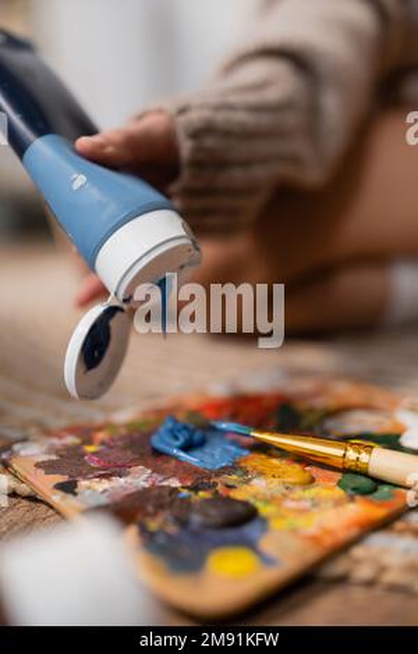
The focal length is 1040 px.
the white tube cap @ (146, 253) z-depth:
345 millimeters
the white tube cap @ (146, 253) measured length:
34 millimeters
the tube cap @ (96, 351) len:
37 millimeters
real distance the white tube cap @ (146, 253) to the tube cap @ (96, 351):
51 millimeters
